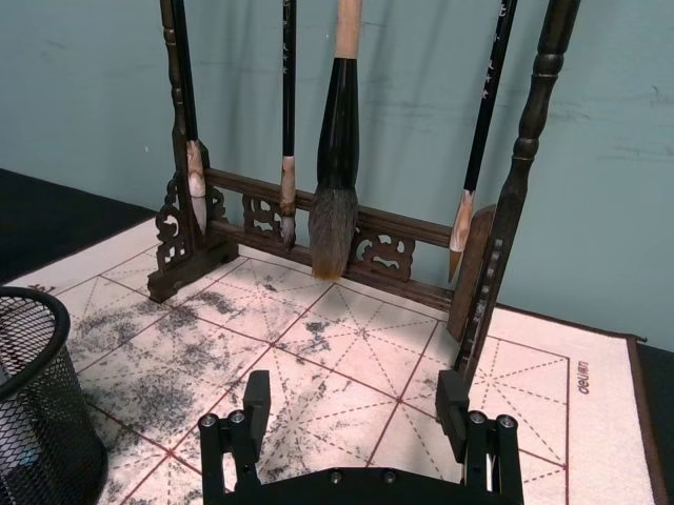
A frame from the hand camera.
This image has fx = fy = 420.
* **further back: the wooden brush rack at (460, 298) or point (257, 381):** The wooden brush rack at (460, 298).
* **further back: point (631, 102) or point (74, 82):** Point (74, 82).
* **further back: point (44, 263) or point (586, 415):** Point (44, 263).
